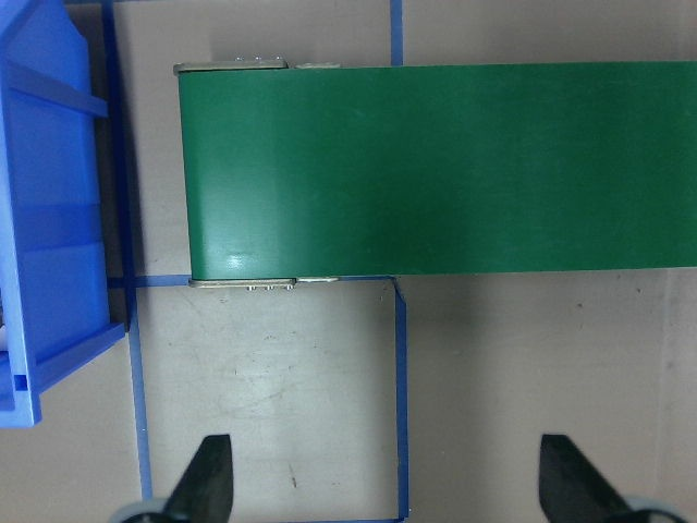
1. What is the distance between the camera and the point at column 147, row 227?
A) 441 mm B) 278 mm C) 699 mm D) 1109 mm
A
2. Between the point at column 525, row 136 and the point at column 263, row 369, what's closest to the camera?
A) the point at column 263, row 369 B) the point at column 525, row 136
B
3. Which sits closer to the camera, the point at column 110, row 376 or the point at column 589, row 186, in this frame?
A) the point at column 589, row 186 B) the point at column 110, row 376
A
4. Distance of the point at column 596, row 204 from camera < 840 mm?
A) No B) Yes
B
